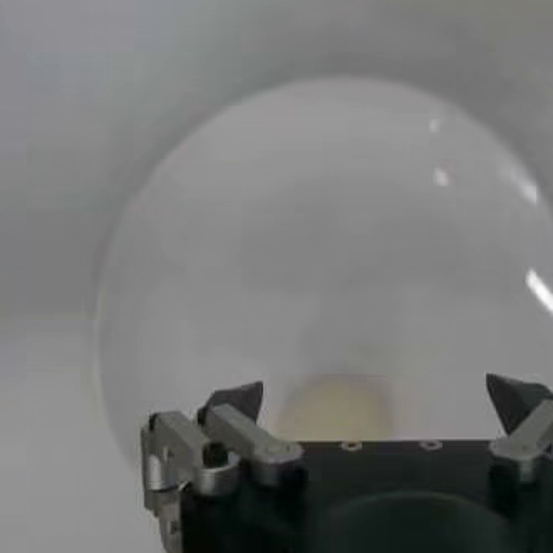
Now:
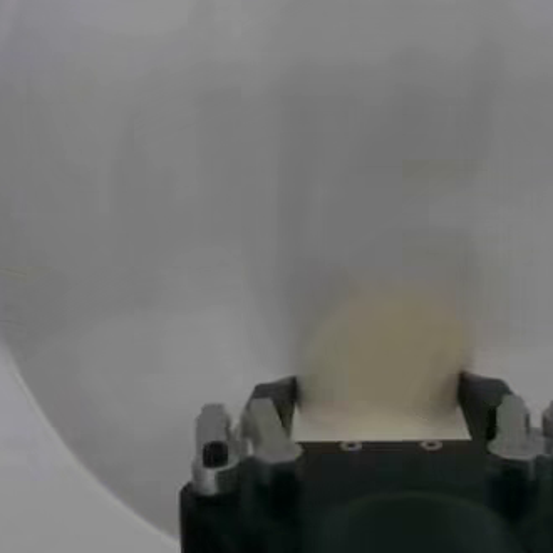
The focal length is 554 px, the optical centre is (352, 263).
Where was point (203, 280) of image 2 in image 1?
[223, 364]
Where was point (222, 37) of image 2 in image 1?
[260, 217]
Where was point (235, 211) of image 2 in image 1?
[250, 323]
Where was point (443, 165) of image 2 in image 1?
[385, 309]
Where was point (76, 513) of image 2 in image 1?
[109, 510]
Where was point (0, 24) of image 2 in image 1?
[129, 193]
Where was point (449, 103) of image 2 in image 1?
[395, 271]
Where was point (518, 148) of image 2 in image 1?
[435, 304]
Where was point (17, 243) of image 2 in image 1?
[112, 327]
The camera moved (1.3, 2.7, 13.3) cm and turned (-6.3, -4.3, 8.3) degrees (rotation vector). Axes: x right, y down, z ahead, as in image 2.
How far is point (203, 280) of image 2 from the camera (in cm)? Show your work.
In image 1: (223, 364)
Lens distortion: small
With the camera's turn undone = (223, 364) rotated by (6.3, 4.3, -8.3) degrees = (279, 315)
Disparity in x = 279 - 203 = 76 px
Pixels from centre = 279 - 352 = -73 px
Depth = (focal length * move right - pixels from centre * move ahead) / disparity = (554 * 1.3 - (-73) * 13.3) / 76 = (720.2 - (-970.9)) / 76 = 1691.1 / 76 = 22.3 cm
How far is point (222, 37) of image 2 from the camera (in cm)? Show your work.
In image 1: (260, 217)
Lens distortion: small
With the camera's turn undone = (260, 217) rotated by (6.3, 4.3, -8.3) degrees = (291, 167)
Disparity in y = 167 - 37 = 130 px
Pixels from centre = 167 - 263 = -96 px
Depth = (focal length * move down - pixels from centre * move ahead) / disparity = (554 * 2.7 - (-96) * 13.3) / 130 = (1495.8 - (-1276.8)) / 130 = 2772.6 / 130 = 21.3 cm
